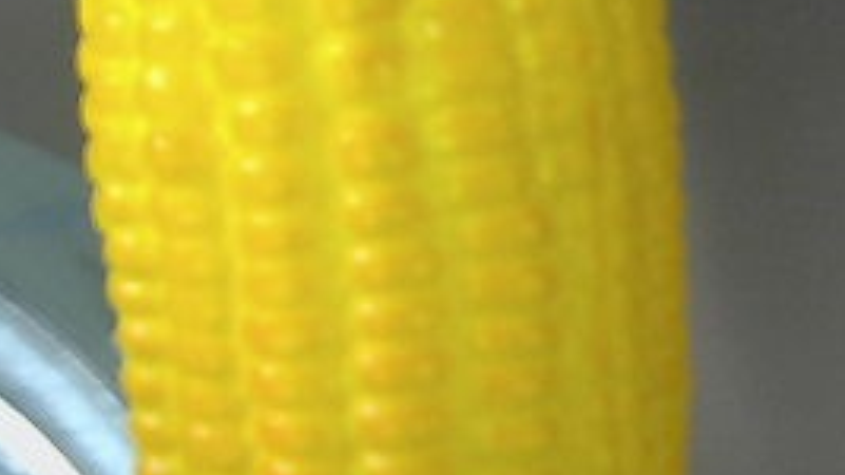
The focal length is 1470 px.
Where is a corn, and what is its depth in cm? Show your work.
Location: (378, 55)
Endpoints: (118, 331), (683, 291)
Apparent size = √((683 - 118)² + (331 - 291)²) = 566 px
True size ≈ 4.6 cm
Distance from the camera = focal length · true size / apparent size = 1470 · 4.6 / 566 = 11.9 cm
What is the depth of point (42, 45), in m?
0.35
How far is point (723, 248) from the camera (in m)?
0.34
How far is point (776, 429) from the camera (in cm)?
34.4
